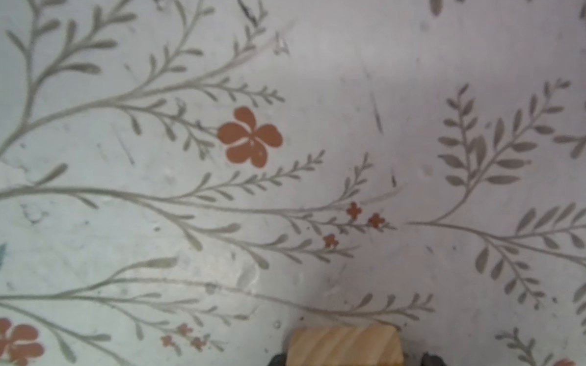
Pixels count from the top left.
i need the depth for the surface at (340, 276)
0.090m
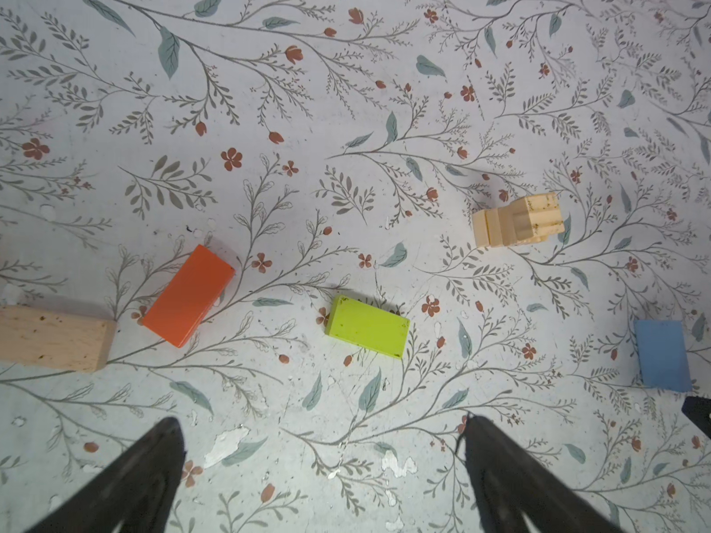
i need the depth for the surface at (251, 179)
0.229m
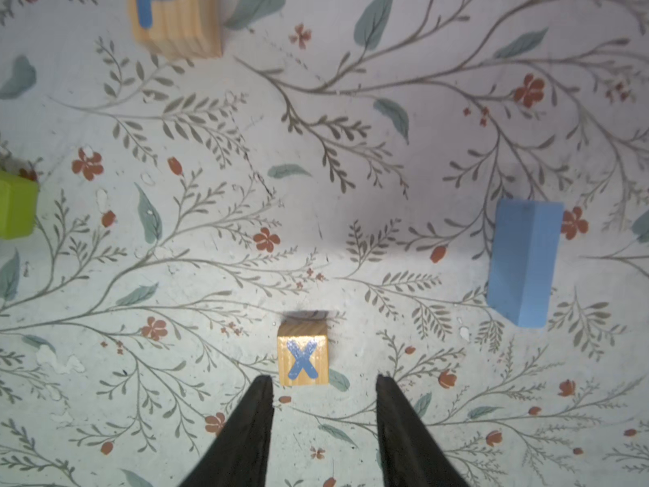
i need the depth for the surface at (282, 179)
0.152m
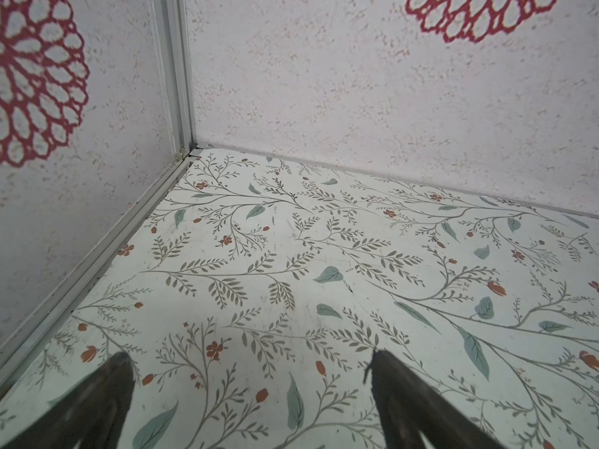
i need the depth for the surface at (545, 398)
0.230m
